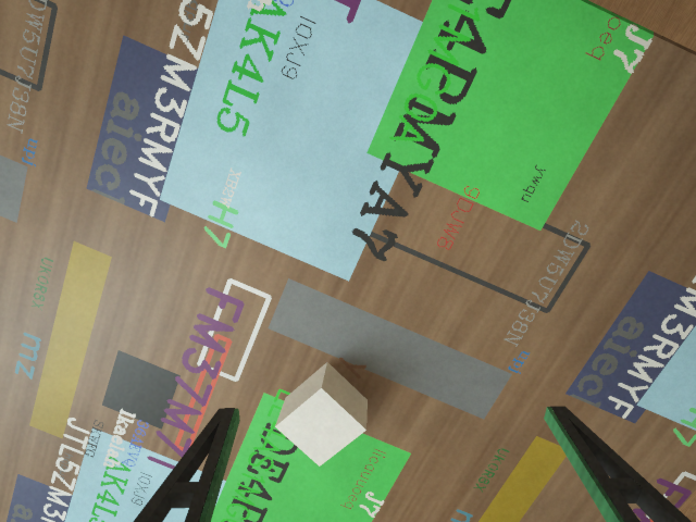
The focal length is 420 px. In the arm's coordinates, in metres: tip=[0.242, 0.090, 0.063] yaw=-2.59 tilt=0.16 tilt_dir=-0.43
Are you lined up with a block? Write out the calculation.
Block: at (323, 414)
Where the gripper would land: (386, 299)
Gap right in the picture ≈ -0.029 m
Gap up in the picture ≈ -0.050 m
Picture right, in the arm's axes = (cos(yaw), sin(yaw)) = (cos(-2.59), sin(-2.59)) = (-0.852, -0.524)
Picture up, in the arm's axes = (-sin(yaw), cos(yaw)) = (0.524, -0.852)
Move = gap right · picture right + gap up · picture up = -0.029 · (-0.852, -0.524) + (-0.050) · (0.524, -0.852) = (-0.001, 0.058) m
Goal = tip + move = (0.242, 0.090) + (-0.001, 0.058) = (0.241, 0.148) m
Distance to move = √((-0.001)² + 0.058²) = 0.058 m
Lined up (within 0.02 m)? 0.058 ≥ 0.02, so no
